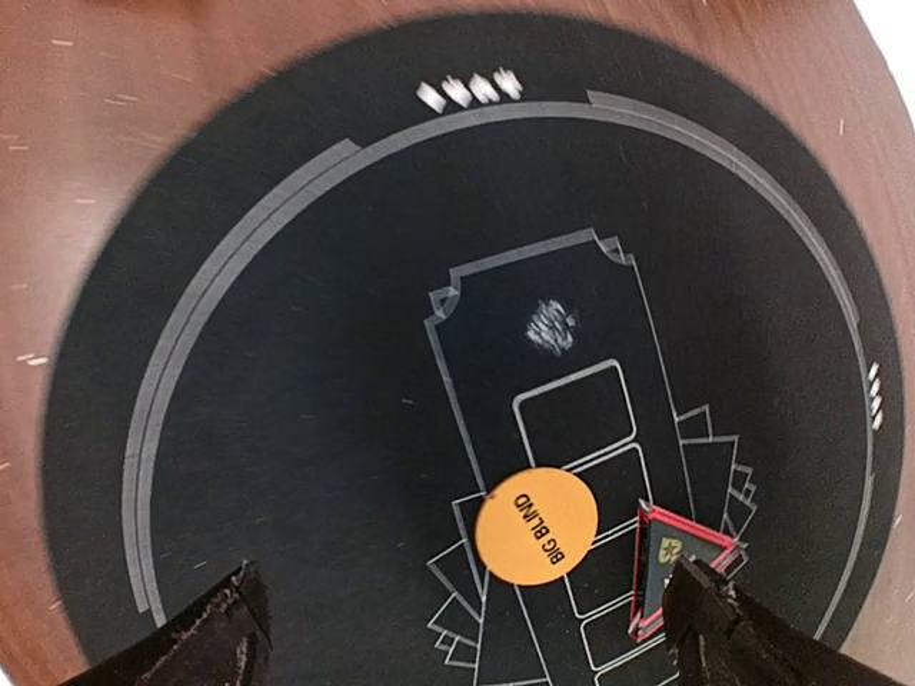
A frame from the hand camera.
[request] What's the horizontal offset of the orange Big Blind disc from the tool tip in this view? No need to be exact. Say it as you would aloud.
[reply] right: three centimetres
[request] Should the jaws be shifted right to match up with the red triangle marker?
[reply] yes
